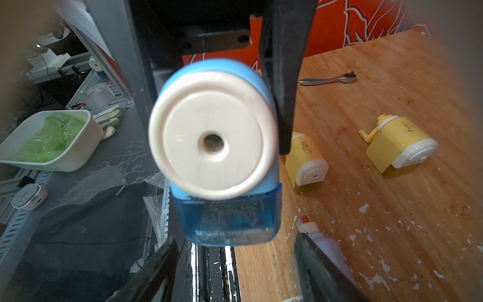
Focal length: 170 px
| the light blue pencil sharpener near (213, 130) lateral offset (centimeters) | left by 0.8 |
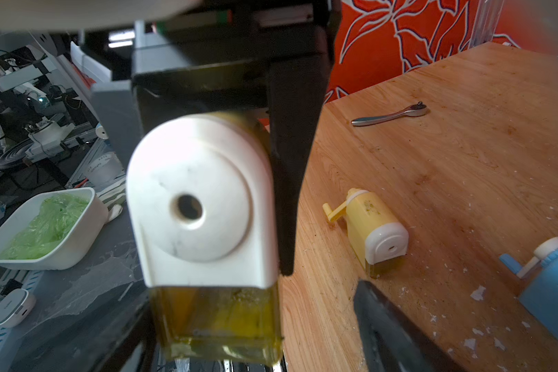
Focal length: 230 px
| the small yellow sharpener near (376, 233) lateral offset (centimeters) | right by 13.0 |
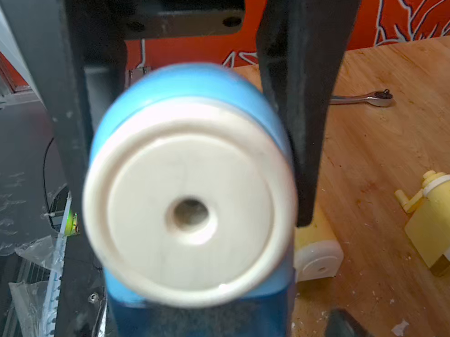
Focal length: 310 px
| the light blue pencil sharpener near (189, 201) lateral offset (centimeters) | left by 0.5 |
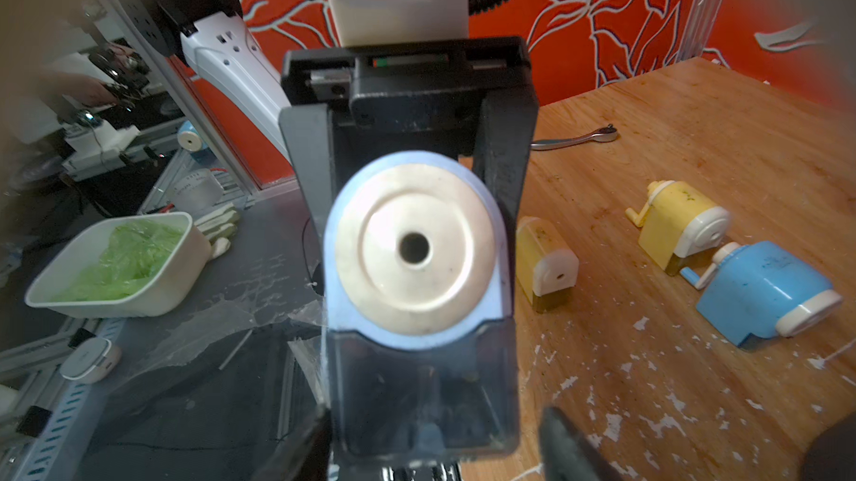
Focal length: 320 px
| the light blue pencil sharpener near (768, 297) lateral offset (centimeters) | right by 28.6 |
